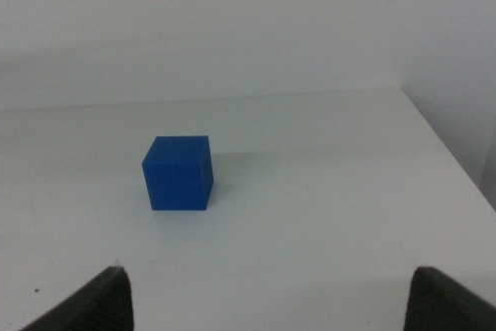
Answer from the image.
* **the blue cube near <176, 163> left or right of hand:** Left
* **the blue cube near <176, 163> along-axis distance ahead of gripper:** 26.3 centimeters
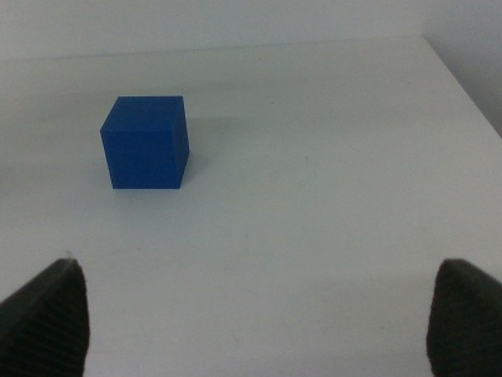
* **the blue cube near <143, 132> left or right of hand:** Left
* **the blue cube near <143, 132> along-axis distance ahead of gripper:** 26.3 centimeters
